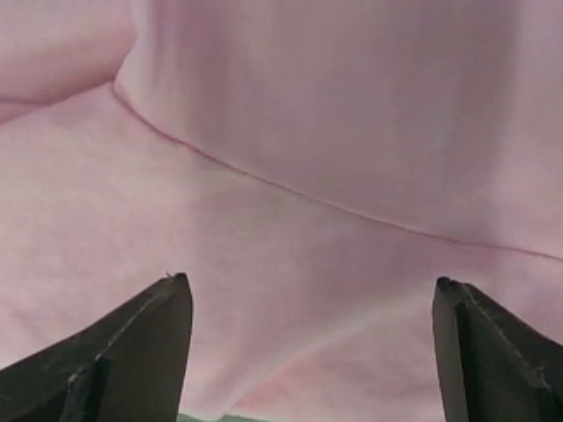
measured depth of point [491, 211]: 16.5 centimetres
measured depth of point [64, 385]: 8.7 centimetres
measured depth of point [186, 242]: 18.7 centimetres
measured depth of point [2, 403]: 8.0 centimetres
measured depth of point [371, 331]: 18.9 centimetres
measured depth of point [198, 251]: 18.7 centimetres
